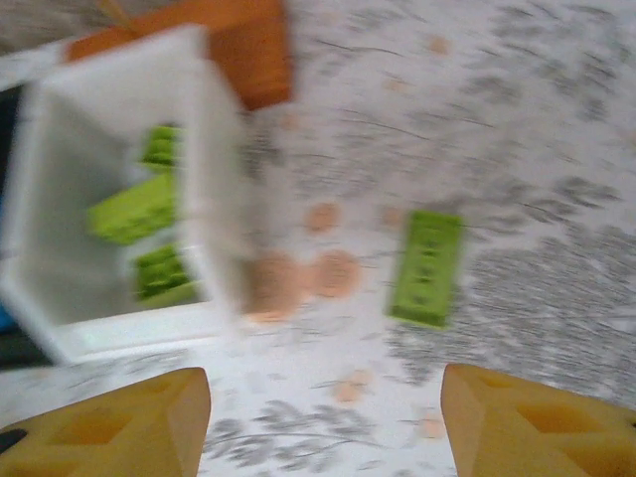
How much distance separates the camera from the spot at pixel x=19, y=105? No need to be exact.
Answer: about 0.25 m
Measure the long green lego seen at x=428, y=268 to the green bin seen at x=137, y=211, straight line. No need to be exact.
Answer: about 0.19 m
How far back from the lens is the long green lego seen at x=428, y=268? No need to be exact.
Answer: about 0.22 m
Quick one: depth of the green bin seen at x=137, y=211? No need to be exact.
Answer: about 0.25 m
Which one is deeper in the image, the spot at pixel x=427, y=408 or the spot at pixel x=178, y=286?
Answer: the spot at pixel x=178, y=286
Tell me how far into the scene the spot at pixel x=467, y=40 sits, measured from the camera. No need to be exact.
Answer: about 0.27 m
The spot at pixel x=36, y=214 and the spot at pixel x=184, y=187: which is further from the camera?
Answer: the spot at pixel x=36, y=214
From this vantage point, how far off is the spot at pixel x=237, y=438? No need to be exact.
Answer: about 0.22 m
